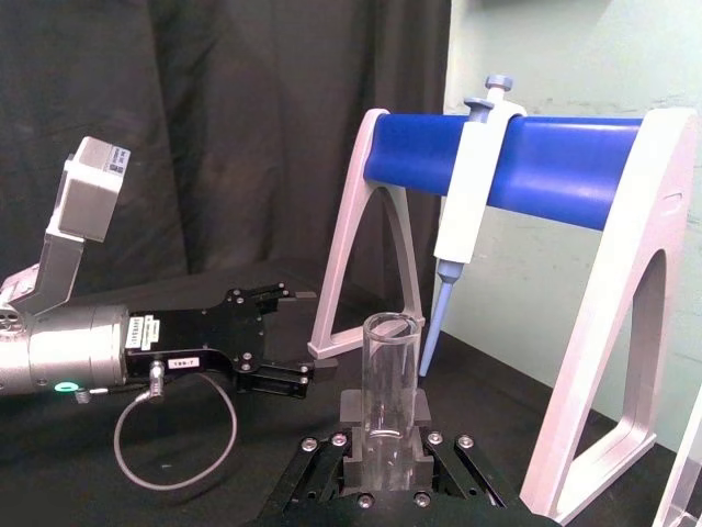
**how much farther is pixel 499,249 compared to pixel 43,200
In meters, please.**
0.257

**Estimate how far from the lens pixel 579,499 is. In meters, please.**
0.319

**Which of pixel 636,352 and pixel 551,450 is at the greater distance from the camera?**
pixel 636,352

